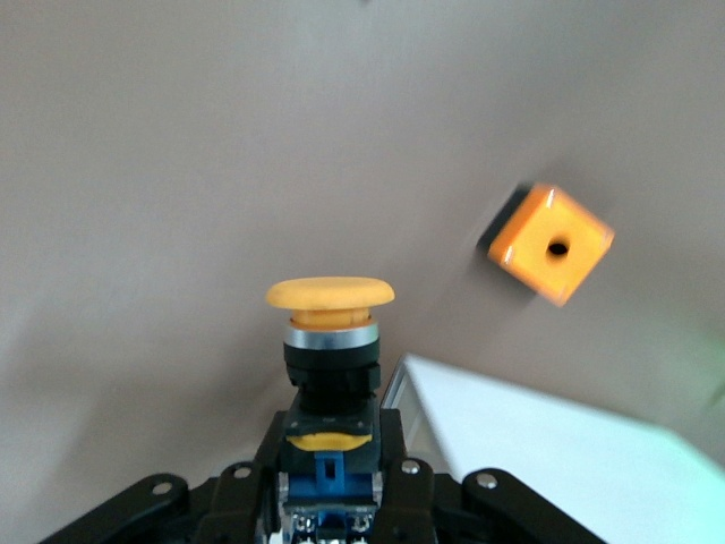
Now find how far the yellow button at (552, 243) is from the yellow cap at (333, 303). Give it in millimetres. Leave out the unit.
307
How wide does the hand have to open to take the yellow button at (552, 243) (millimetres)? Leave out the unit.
84
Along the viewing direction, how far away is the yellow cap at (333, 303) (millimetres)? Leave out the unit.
132
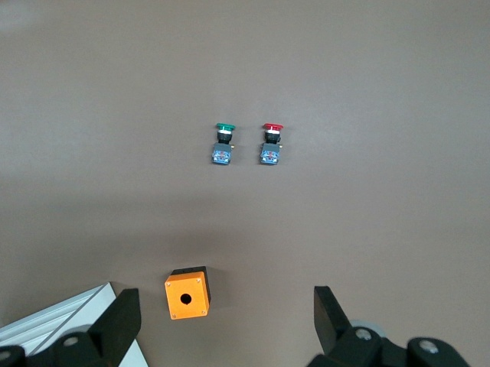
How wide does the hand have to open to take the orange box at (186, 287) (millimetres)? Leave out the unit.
81
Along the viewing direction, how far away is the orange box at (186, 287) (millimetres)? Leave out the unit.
570
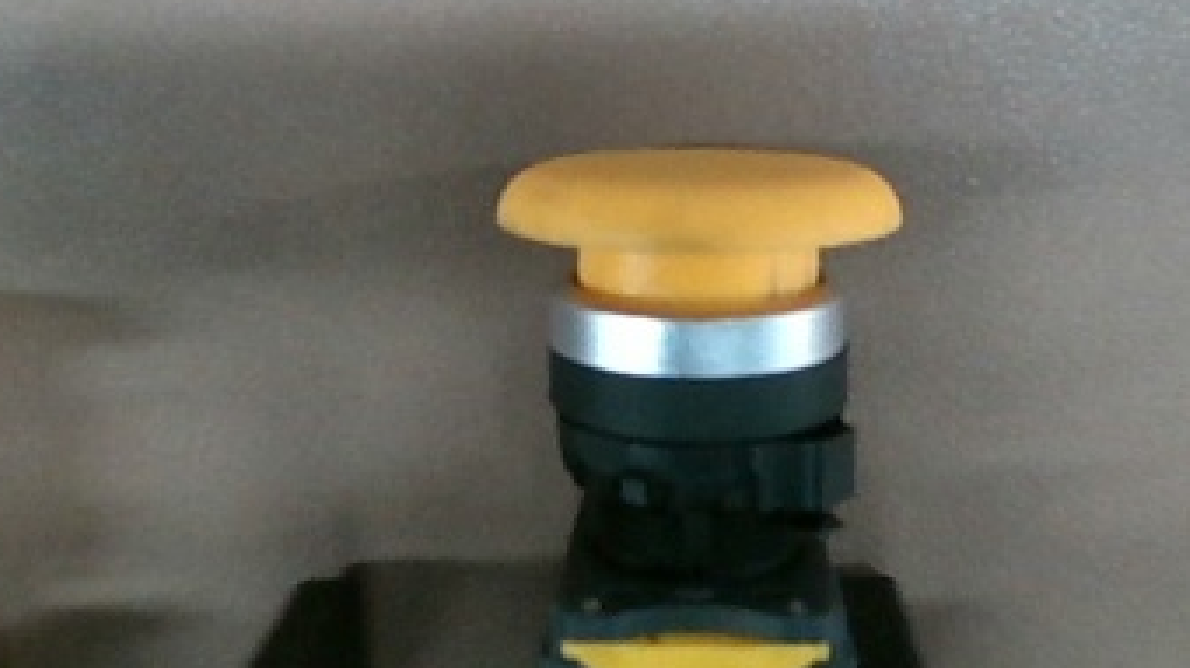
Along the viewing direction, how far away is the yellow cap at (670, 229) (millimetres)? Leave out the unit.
130
